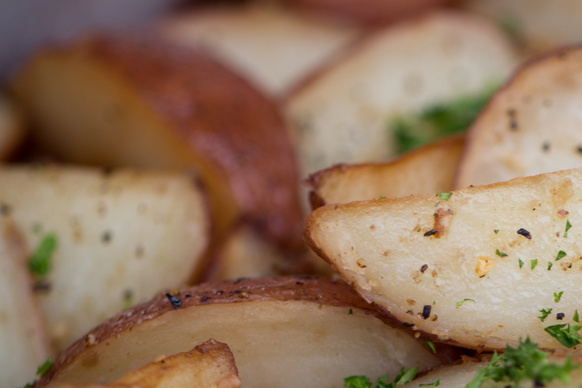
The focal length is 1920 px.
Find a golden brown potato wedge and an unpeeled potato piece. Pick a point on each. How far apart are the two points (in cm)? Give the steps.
Golden brown potato wedge: pixel (568, 247), depth ≈ 25.3 cm
Unpeeled potato piece: pixel (256, 336), depth ≈ 25.7 cm
Difference across the image ≈ 4.3 cm
Depth difference = 25.7 - 25.3 = 0.4 cm
Total distance = √(difference across the image² + depth difference²) = √(4.3² + 0.4²) = 4.3 cm
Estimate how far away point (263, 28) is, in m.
0.325
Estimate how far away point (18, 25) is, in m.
0.330
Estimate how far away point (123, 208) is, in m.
0.281
